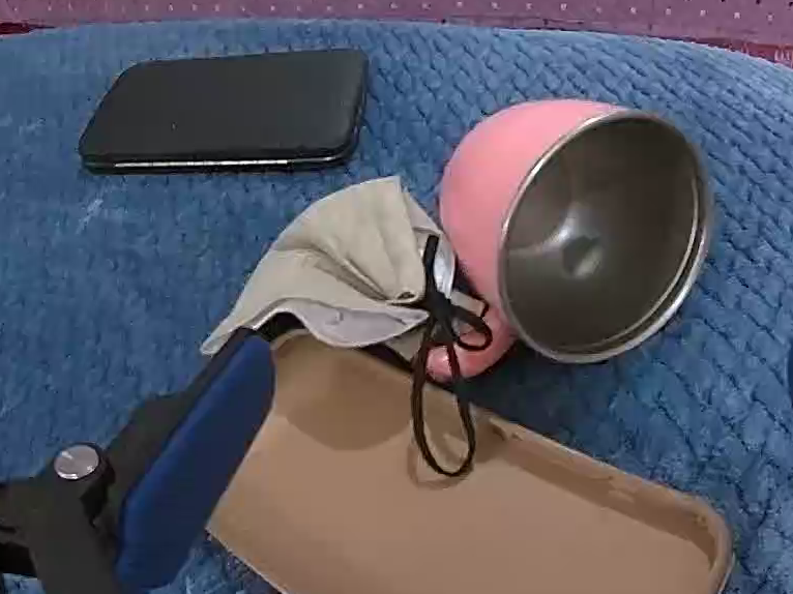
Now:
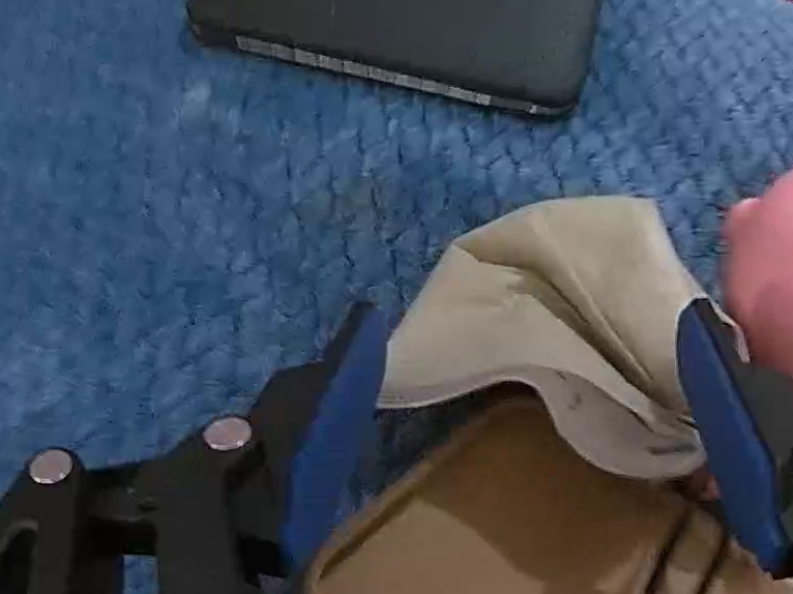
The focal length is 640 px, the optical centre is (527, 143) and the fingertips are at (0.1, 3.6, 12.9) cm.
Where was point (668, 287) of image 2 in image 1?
[397, 228]
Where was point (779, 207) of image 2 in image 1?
[453, 161]
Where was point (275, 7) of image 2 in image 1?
[134, 135]
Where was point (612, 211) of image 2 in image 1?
[363, 193]
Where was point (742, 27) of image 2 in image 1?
[491, 61]
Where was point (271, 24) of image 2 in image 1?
[132, 147]
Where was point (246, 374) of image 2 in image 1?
[134, 365]
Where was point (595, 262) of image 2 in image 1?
[346, 227]
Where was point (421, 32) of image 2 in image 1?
[236, 126]
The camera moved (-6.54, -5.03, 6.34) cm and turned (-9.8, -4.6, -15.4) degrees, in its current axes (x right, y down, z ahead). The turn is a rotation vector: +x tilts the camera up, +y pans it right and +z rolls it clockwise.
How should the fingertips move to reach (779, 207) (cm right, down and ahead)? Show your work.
In image 1: (453, 161)
Lens distortion: small
Corrected for the turn = (453, 161) rotated by (9.8, 4.6, 15.4) degrees = (516, 39)
Shift in x = 516 - 779 = -263 px
Pixels from centre = 516 - 527 = -11 px
Depth = (focal length × move right - pixels from centre × move ahead) / shift = (640 × (-6.54) - (-11) × 6.34) / (-263) = (-4185.6 - (-69.74)) / (-263) = -4115.86 / (-263) = 15.6 cm
Right of the camera ≈ 6.6 cm
Down from the camera ≈ 1.7 cm
Offset = (right, down, depth) - fingertips = (6.6, 1.7, 15.6) - (0.1, 3.6, 12.9) = (6.5, -1.9, 2.7) cm
Would the fingertips close on that exact spot? no
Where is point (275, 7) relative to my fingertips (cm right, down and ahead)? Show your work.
In image 1: (134, 135)
Lens distortion: too large to triangulate
Depth ≈ 21.9 cm
Right of the camera ≈ -9.3 cm
Down from the camera ≈ -5.0 cm
Offset = (right, down, depth) - fingertips = (-9.3, -5.0, 21.9) - (0.1, 3.6, 12.9) = (-9.4, -8.6, 9.0) cm
Would the fingertips close on that exact spot? no
